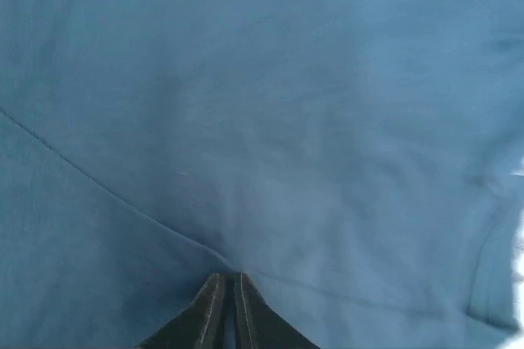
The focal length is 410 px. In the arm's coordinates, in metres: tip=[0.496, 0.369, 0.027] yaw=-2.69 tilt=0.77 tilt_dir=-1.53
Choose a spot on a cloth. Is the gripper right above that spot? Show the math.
Cloth: pixel (116, 141)
Going straight down, the gripper lands at: (229, 283)
Offset right in the picture ≈ -0.037 m
Offset up in the picture ≈ 0.051 m
Picture right, in the arm's axes = (cos(yaw), sin(yaw)) = (cos(-2.69), sin(-2.69)) = (-0.900, -0.436)
Picture up, in the arm's axes = (-sin(yaw), cos(yaw)) = (0.436, -0.900)
Move = offset right × picture right + offset up × picture up = -0.037 × (-0.900, -0.436) + 0.051 × (0.436, -0.900) = (0.056, -0.030) m
Goal = tip + move = (0.496, 0.369) + (0.056, -0.030) = (0.552, 0.339) m
Distance to move = √(0.056² + (-0.030)²) = 0.064 m
Lined up (within 0.02 m)? 0.064 ≥ 0.02, so no
